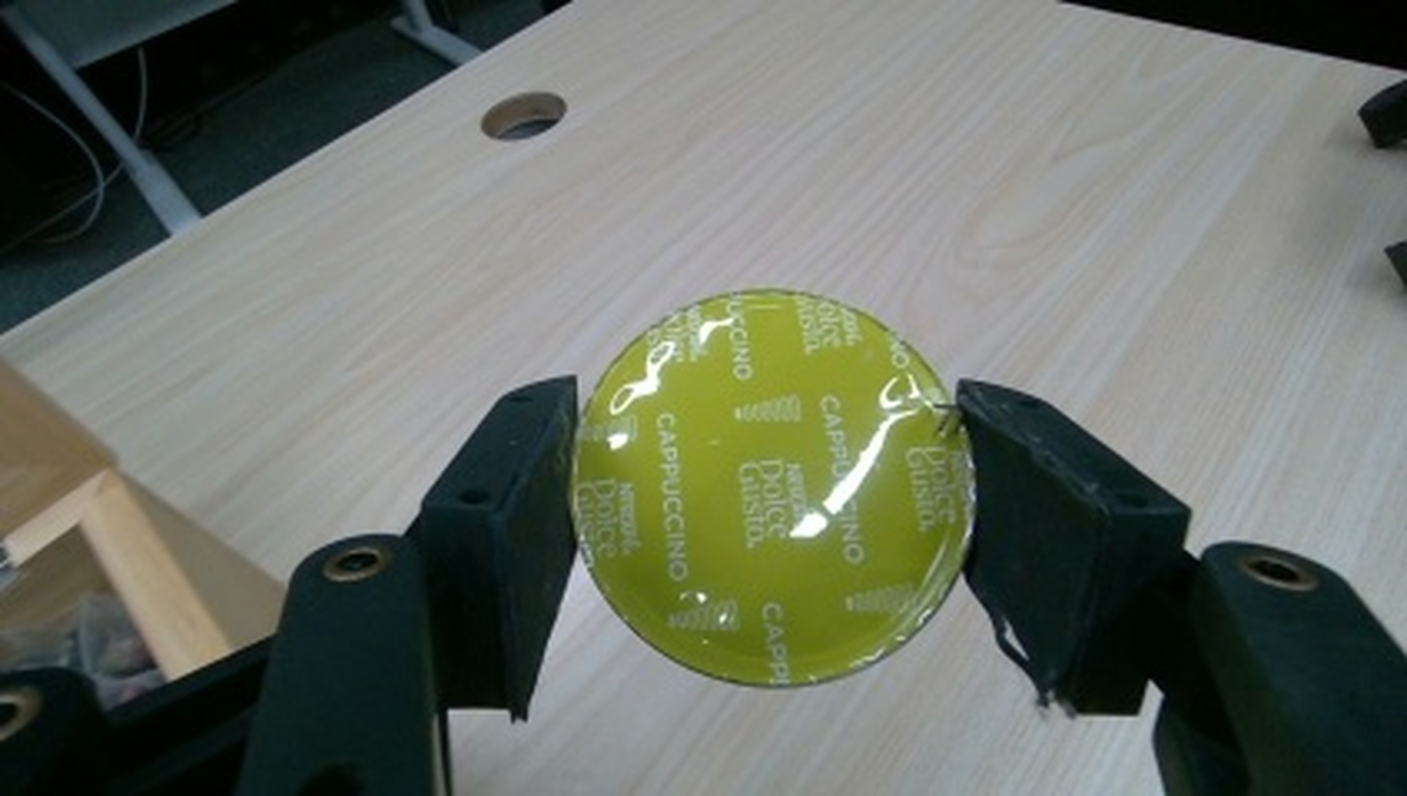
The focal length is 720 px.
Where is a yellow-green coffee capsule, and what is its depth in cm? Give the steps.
Position in the image: (774, 472)
Edge pixels: (572, 489), (970, 489)
Apparent size = 970 - 572 = 398 px
Actual size ≈ 4.9 cm
Distance = focal length · actual size / apparent size = 720 · 4.9 / 398 = 8.9 cm
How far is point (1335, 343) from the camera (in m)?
0.252
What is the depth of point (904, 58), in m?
0.398
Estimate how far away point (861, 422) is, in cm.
8.9
